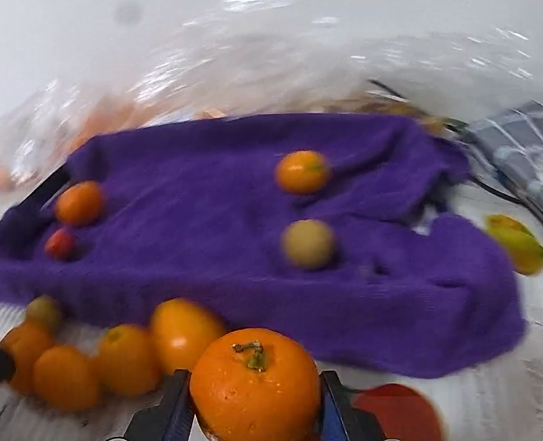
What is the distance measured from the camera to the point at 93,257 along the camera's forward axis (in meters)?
0.229

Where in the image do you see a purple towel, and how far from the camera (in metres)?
(201,217), 0.246 metres

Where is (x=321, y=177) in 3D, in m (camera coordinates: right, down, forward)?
(0.033, -0.029, 0.239)

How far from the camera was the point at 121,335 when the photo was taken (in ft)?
0.455

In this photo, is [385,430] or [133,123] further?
[133,123]

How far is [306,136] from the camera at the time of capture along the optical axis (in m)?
0.308

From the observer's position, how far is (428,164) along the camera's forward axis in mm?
223

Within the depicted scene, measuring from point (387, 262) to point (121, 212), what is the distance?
205mm

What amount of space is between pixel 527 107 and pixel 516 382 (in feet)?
0.903

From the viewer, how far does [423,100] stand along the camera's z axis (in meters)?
0.333

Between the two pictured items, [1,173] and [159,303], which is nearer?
[159,303]

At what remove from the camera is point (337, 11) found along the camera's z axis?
0.301 meters

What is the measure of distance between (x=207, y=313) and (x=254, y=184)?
142mm

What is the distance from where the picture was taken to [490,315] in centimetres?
13.5

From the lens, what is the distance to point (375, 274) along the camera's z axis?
0.172 m

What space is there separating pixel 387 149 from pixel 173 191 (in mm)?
176

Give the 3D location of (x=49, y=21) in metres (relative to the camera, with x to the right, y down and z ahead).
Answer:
(-0.300, -0.302, 0.380)

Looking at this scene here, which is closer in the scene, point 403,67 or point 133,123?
point 403,67
